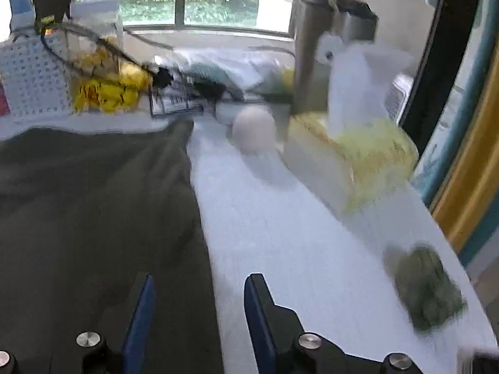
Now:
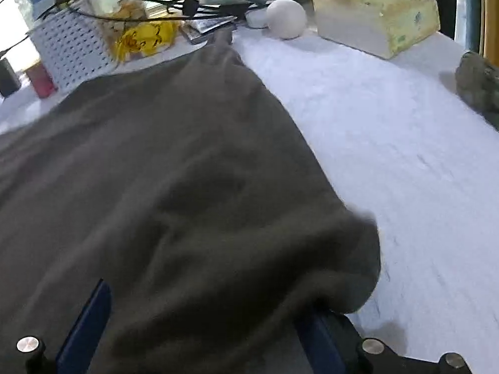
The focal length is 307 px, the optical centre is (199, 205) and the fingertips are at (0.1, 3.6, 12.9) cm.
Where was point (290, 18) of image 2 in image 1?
[257, 135]
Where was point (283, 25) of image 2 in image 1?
[248, 139]
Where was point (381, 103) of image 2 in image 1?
[313, 283]
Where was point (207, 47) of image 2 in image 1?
[163, 140]
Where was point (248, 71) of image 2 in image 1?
[191, 198]
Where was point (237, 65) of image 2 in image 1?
[182, 186]
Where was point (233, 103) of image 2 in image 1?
[160, 247]
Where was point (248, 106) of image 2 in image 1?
[174, 256]
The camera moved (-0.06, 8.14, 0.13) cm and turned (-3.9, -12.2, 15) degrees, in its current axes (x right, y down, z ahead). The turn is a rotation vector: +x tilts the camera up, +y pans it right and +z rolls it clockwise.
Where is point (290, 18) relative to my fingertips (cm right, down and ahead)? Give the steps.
Match in image 1: (257, 135)
Lens distortion: too large to triangulate
Depth by eye ≈ 25.0 cm
Right of the camera ≈ 8.9 cm
Down from the camera ≈ -18.4 cm
From the fingertips = (right, down, depth) − fingertips = (8.9, -18.4, 25.0) − (0.1, 3.6, 12.9) = (8.8, -22.0, 12.1) cm
Would closing now pinch that exact spot? no
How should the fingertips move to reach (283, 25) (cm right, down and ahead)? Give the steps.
Match in image 1: (248, 139)
Lens distortion: too large to triangulate
Depth by eye ≈ 25.7 cm
Right of the camera ≈ 8.3 cm
Down from the camera ≈ -17.9 cm
From the fingertips = (right, down, depth) − fingertips = (8.3, -17.9, 25.7) − (0.1, 3.6, 12.9) = (8.2, -21.5, 12.8) cm
Would closing now pinch that exact spot? no
